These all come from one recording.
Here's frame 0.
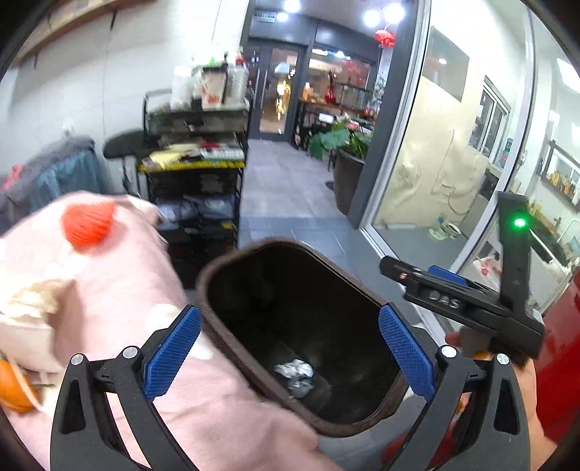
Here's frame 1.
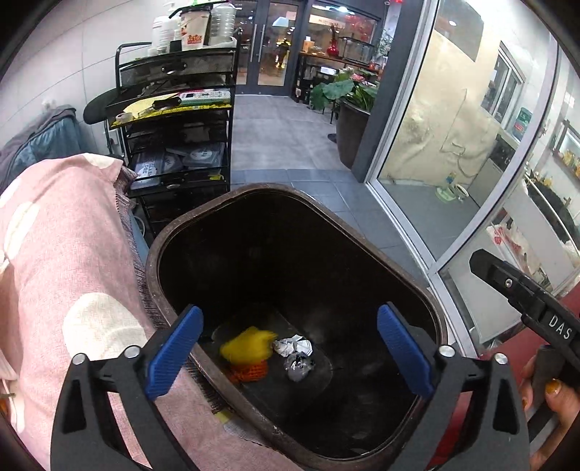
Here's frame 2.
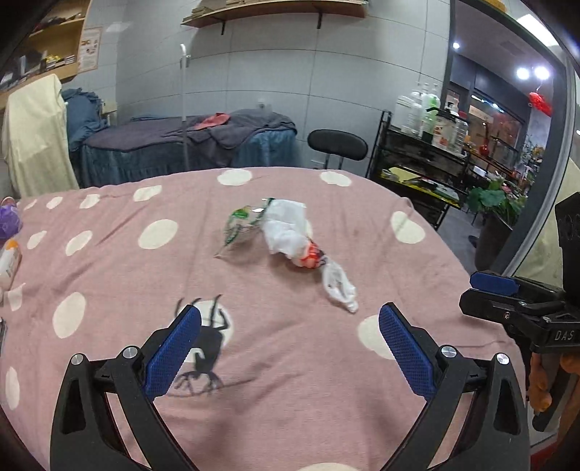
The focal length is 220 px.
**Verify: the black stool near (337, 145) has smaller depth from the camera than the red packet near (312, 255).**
No

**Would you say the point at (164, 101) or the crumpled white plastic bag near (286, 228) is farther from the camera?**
point at (164, 101)

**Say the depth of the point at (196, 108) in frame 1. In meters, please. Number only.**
0.415

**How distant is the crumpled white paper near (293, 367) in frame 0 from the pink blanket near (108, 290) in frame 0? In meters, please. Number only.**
0.433

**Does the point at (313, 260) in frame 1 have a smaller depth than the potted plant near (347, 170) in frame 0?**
Yes

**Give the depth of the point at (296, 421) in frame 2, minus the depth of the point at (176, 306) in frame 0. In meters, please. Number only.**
-0.089

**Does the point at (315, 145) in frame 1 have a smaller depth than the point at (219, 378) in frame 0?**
No

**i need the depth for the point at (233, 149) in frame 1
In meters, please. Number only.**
1.869

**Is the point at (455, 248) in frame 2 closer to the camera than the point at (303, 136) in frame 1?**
Yes

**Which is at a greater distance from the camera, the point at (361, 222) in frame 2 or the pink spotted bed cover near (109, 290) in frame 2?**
point at (361, 222) in frame 2

